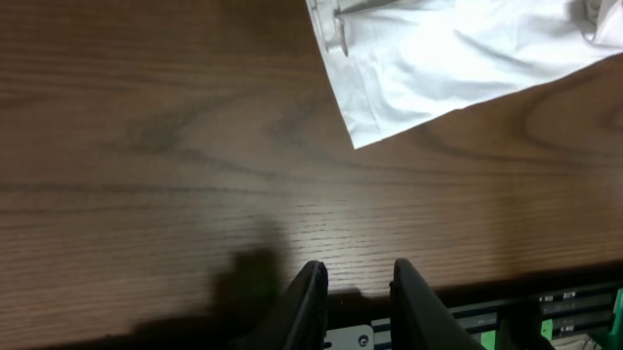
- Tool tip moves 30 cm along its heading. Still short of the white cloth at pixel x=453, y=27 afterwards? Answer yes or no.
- no
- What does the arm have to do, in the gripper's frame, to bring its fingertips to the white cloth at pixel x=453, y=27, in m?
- right 0.077 m, up 0.037 m, forward 0.214 m
